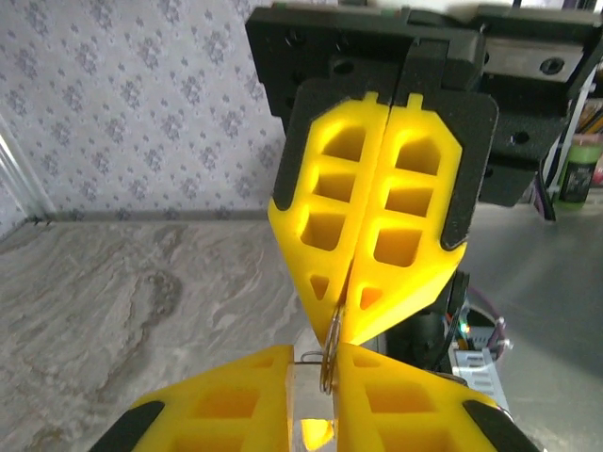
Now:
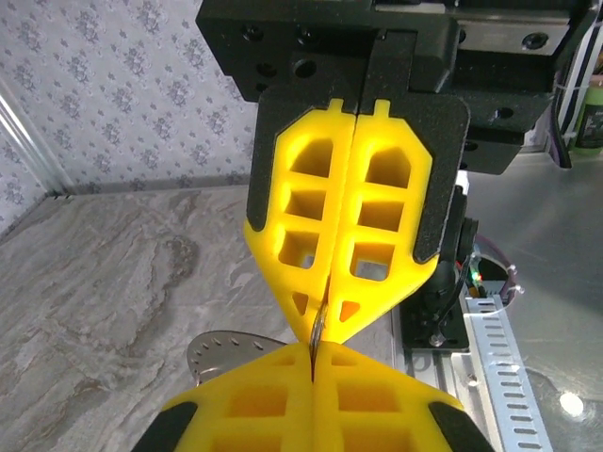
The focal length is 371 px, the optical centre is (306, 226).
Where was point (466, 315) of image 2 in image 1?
[455, 370]
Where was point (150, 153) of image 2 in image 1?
[138, 184]
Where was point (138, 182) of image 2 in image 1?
[124, 212]
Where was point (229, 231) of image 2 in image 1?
[214, 268]
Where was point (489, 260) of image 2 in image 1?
[478, 312]
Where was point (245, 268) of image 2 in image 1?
[229, 309]
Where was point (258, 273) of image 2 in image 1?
[242, 315]
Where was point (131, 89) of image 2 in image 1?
[125, 120]
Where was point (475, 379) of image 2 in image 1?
hidden
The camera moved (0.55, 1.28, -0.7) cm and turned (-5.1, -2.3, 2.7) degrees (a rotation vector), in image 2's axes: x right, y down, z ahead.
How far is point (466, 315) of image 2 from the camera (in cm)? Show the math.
Same point in image 1: (455, 370)
Lens distortion: small
With the camera's turn undone = (455, 370) rotated by (5.1, 2.3, -2.7) degrees = (474, 328)
Shift in y = 328 - 315 = 13 px
Pixels from centre = 328 - 226 = 102 px
Depth = (focal length × move down - pixels from centre × move ahead) / shift = (371 × 1.28 - 102 × (-0.7)) / 13 = (474.88 - (-71.4)) / 13 = 546.28 / 13 = 42.0 cm
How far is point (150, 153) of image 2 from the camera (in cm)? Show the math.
Same point in image 1: (138, 184)
Lens distortion: small
With the camera's turn undone = (138, 184) rotated by (5.1, 2.3, -2.7) degrees = (151, 159)
Shift in y = 159 - 153 = 6 px, too small to triangulate
Depth by eye ≈ 77.8 cm
